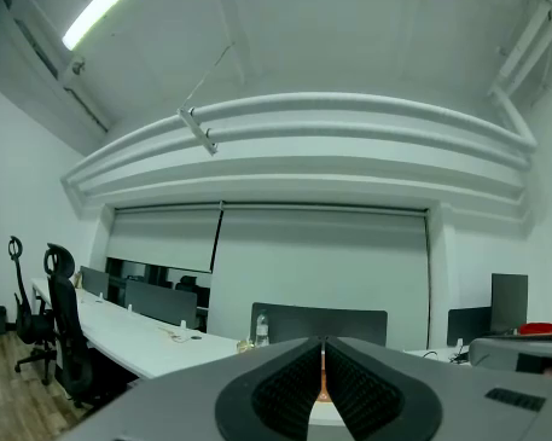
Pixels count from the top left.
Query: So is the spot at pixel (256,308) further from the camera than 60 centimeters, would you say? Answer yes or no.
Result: yes
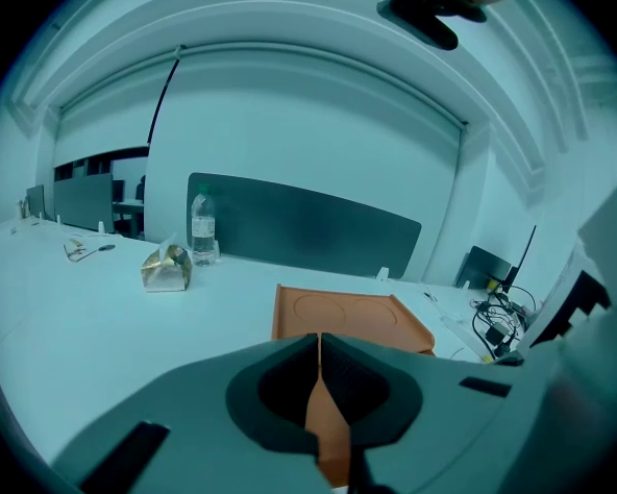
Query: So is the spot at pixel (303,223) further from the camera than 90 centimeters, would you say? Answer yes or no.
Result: no
